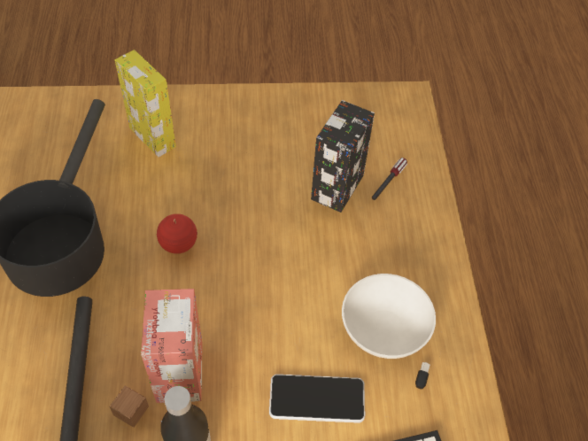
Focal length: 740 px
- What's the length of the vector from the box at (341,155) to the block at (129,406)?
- 50.5 centimetres
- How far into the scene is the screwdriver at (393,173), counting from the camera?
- 135.5 centimetres
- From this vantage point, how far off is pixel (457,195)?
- 219.1 centimetres
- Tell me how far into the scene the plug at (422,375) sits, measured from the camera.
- 112.7 centimetres
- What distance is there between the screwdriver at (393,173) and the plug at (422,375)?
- 39.7 centimetres
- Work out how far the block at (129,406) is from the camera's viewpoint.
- 105.7 centimetres
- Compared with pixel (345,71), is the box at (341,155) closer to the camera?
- yep
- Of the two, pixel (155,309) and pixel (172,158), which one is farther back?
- pixel (172,158)
